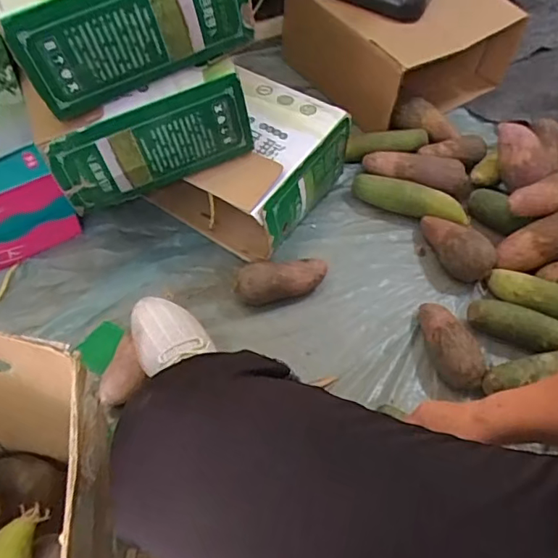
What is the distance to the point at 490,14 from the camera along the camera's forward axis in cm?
104.2

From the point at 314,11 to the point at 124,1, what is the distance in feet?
1.906

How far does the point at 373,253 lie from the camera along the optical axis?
91.0cm

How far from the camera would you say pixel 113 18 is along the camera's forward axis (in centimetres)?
58.5

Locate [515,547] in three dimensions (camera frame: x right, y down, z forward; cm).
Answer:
(12.3, 13.9, 27.9)

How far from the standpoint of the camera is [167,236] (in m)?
0.898

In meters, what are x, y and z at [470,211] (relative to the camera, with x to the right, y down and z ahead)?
(0.337, -0.118, 0.945)

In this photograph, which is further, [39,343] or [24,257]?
[24,257]

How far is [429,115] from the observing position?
3.438ft

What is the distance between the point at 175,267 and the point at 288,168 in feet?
0.792

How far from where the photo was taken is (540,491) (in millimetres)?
307

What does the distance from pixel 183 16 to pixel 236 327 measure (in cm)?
42.0

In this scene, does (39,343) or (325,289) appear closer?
(39,343)

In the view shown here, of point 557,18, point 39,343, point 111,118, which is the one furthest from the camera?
point 557,18

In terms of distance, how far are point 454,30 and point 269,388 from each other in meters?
0.967

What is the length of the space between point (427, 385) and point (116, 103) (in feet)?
1.861

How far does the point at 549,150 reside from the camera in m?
0.962

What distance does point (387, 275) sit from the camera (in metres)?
0.881

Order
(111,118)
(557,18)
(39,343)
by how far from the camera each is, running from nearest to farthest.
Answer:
(39,343) < (111,118) < (557,18)

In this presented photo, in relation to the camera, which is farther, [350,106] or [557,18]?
[557,18]

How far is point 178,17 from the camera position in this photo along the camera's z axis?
0.618 metres

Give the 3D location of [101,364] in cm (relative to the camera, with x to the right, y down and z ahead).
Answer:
(-25.1, 12.0, 75.6)

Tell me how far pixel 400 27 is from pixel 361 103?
0.154 meters
